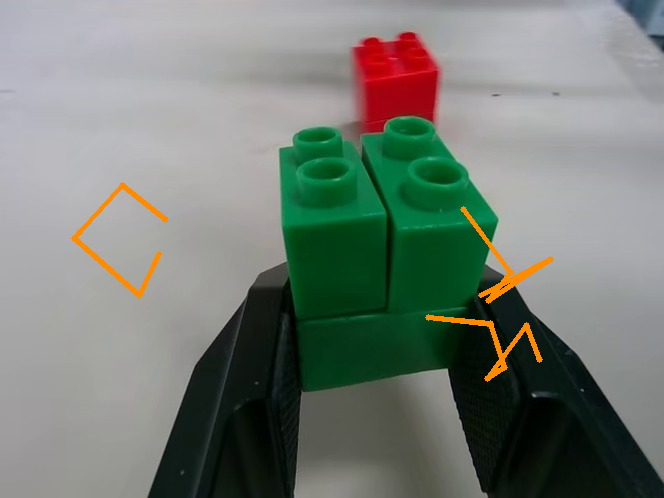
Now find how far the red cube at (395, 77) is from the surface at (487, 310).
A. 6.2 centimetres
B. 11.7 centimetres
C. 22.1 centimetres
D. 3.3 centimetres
B
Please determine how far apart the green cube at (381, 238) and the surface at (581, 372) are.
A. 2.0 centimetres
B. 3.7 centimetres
B
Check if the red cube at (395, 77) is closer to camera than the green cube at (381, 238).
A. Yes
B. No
B
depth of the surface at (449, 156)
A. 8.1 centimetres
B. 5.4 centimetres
A
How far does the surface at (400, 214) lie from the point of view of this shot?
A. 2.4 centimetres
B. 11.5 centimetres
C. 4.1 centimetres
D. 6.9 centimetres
D
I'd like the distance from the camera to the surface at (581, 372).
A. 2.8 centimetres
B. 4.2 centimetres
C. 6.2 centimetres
C
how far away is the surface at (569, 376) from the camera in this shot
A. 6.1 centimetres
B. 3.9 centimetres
A
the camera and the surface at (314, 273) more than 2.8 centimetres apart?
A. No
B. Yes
B
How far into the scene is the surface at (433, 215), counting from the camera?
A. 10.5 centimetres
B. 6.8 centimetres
B
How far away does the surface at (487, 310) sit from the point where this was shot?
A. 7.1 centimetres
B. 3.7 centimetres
A
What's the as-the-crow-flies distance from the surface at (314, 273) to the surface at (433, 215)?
2.2 centimetres
